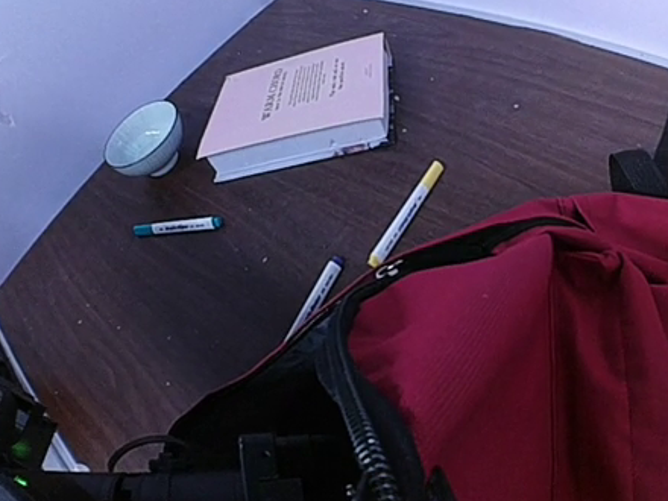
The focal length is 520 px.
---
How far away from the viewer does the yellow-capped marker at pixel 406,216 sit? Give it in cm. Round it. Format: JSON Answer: {"result_cm": 47}
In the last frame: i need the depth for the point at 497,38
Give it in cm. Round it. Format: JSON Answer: {"result_cm": 57}
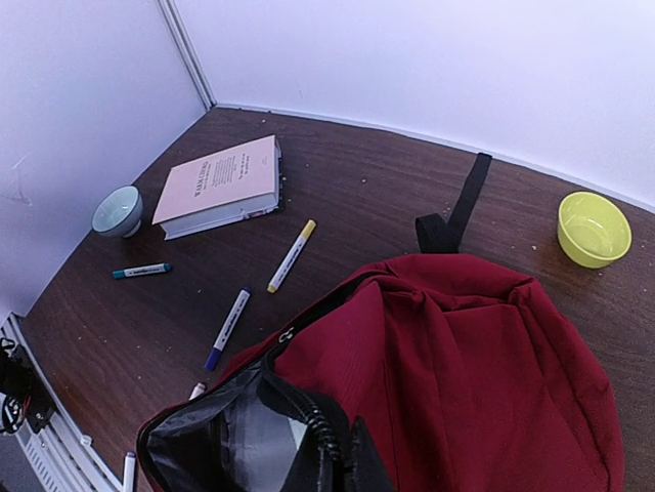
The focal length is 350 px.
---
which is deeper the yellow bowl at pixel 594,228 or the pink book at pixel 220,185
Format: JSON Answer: {"result": "pink book"}
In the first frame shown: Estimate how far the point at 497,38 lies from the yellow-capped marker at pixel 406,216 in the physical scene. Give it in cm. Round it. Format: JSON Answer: {"result_cm": 28}
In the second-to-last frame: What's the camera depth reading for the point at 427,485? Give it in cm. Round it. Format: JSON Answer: {"result_cm": 8}
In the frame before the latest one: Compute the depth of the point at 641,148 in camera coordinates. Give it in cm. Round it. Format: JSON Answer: {"result_cm": 43}
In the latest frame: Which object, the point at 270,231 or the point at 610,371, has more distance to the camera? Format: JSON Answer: {"result": "point at 270,231"}
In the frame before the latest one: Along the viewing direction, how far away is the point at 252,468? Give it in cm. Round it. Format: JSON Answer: {"result_cm": 17}
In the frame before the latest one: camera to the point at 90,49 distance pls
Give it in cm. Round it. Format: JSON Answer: {"result_cm": 67}
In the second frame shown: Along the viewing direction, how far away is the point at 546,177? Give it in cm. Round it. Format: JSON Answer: {"result_cm": 49}
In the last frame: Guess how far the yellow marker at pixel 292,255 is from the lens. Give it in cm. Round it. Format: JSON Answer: {"result_cm": 48}
